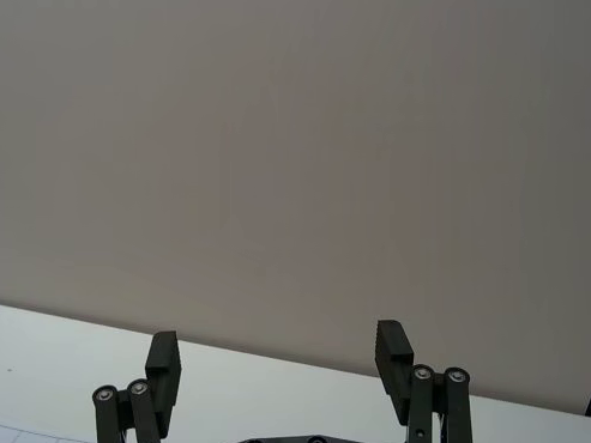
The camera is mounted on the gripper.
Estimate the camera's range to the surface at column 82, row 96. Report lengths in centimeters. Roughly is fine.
Its depth is about 39 centimetres.
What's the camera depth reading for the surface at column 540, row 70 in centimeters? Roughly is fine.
About 31 centimetres from the camera.
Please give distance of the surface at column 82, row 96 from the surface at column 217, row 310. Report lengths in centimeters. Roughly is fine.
Estimated: 23 centimetres.
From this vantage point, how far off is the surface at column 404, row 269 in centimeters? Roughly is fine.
Roughly 39 centimetres.
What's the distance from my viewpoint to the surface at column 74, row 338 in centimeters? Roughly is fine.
45 centimetres.
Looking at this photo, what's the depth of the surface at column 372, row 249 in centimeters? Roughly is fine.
Close to 39 centimetres.
